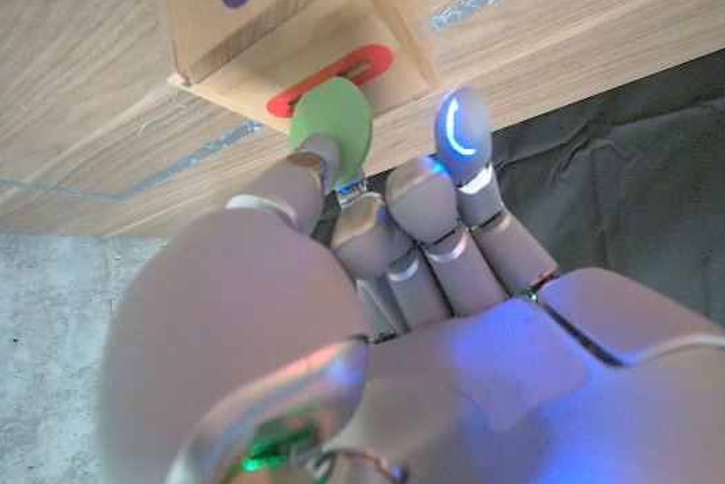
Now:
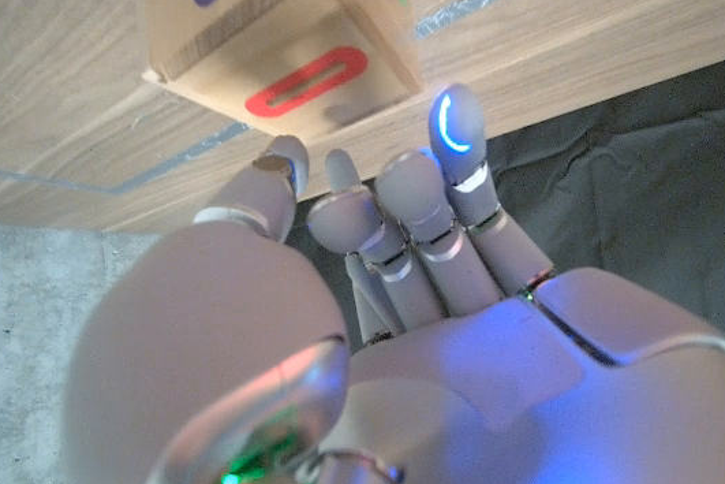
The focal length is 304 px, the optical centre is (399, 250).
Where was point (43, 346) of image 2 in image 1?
[50, 354]
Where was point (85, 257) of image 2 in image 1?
[88, 264]
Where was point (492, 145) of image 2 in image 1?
[495, 139]
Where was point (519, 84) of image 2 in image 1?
[522, 78]
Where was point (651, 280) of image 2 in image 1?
[654, 268]
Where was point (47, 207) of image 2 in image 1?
[50, 214]
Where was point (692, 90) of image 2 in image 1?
[691, 80]
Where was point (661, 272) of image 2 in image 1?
[663, 260]
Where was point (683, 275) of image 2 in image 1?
[685, 262]
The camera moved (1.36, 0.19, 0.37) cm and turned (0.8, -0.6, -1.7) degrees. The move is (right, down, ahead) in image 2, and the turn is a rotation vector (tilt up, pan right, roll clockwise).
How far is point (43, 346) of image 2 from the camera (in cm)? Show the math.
Same point in image 1: (50, 354)
Lens distortion: small, but non-square pixels can throw off triangulation
Depth by eye ≈ 48.3 cm
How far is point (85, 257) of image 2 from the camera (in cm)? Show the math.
Same point in image 1: (88, 264)
Lens distortion: small
Without the rotation = (88, 264) rotated by (-0.8, 0.6, 1.7) degrees = (94, 259)
Disparity in x = 94 - 85 = 9 px, too small to triangulate
Depth by eye ≈ 54.8 cm
